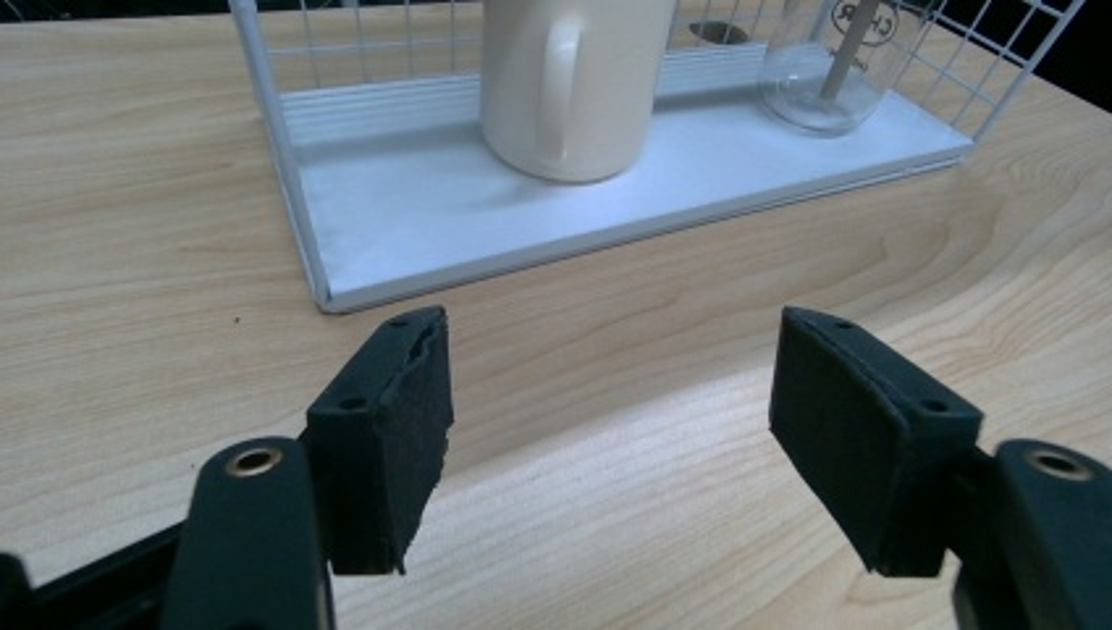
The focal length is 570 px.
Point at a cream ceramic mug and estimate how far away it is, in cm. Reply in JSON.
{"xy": [573, 51], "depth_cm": 20.5}
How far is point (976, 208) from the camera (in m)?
0.33
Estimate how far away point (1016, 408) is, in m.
0.24
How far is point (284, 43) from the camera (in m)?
0.36
